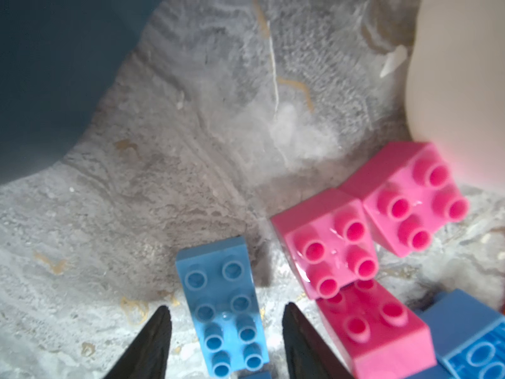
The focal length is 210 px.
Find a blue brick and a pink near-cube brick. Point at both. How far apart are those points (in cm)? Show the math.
Blue brick: pixel (214, 267), depth ≈ 9.0 cm
Pink near-cube brick: pixel (321, 229), depth ≈ 8.3 cm
Gap in the image plane ≈ 4.5 cm
Depth gap = 9.0 − 8.3 = 0.7 cm
Straight-line distance = √(gap in the image plane² + depth gap²) = √(4.5² + 0.7²) = 4.6 cm
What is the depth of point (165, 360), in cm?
8.5
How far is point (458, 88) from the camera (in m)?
0.068
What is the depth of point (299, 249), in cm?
8.2
